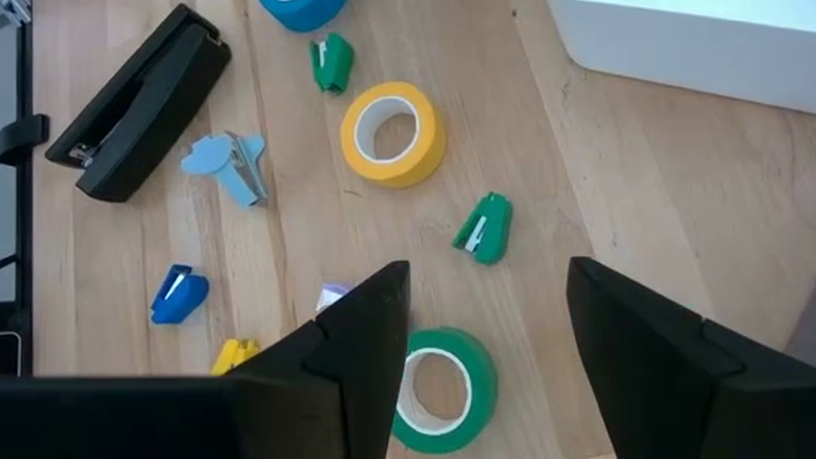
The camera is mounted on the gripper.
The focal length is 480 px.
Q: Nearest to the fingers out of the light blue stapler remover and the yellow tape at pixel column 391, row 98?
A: yellow tape
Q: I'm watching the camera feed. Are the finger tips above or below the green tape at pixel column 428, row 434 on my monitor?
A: above
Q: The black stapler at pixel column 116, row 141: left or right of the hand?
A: left
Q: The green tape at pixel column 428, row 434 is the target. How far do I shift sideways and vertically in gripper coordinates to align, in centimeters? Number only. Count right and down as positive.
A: [-1.8, 14.2]
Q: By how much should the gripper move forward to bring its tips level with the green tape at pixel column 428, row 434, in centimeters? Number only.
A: 8.8
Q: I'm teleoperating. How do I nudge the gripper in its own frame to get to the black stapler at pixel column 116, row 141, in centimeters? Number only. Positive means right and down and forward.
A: [-24.5, 2.8, 23.7]
